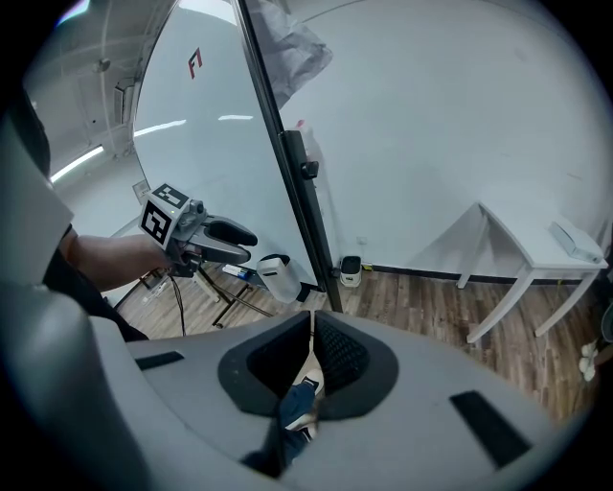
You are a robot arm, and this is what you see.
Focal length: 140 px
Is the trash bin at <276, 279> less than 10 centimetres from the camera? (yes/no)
no
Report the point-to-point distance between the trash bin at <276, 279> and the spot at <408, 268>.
~128.6 centimetres
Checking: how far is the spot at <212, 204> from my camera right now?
~35.4 centimetres
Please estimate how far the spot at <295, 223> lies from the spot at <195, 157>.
~31.0 centimetres
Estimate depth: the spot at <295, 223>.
~26.3 centimetres
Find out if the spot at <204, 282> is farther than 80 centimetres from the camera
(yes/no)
yes
